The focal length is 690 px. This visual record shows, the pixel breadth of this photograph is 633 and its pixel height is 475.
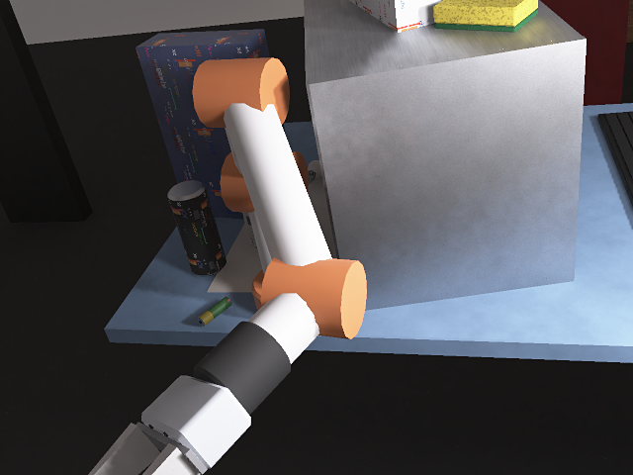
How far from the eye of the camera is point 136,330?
3.009 ft

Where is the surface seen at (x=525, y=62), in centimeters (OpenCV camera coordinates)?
(21.4, -17.8, 70.0)

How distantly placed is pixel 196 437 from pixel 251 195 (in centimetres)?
25.6

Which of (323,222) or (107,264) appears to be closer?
(323,222)

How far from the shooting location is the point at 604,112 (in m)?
1.223

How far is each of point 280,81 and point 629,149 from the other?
0.616 m

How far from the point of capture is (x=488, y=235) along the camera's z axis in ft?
2.666

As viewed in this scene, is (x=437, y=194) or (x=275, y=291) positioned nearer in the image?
(x=275, y=291)

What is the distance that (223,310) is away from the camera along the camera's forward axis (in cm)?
90.9

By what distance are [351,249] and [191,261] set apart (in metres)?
0.273

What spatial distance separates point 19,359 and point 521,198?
6.838 ft

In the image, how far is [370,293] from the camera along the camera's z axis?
0.856 meters

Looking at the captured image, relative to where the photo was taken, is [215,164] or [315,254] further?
[215,164]

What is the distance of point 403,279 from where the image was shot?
2.773 ft

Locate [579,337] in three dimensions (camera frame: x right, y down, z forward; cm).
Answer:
(29.5, 11.3, 77.0)

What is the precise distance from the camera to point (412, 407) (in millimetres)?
1909

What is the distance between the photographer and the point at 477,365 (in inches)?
78.77

